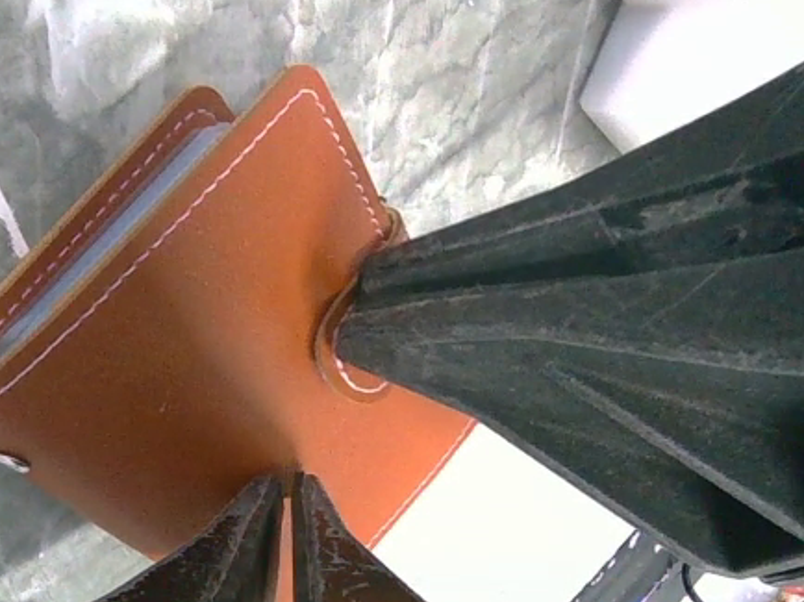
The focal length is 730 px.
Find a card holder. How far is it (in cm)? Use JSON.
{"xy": [149, 369], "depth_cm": 11.8}
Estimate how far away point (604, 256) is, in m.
0.111
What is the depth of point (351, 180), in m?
0.128
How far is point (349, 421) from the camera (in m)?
0.153
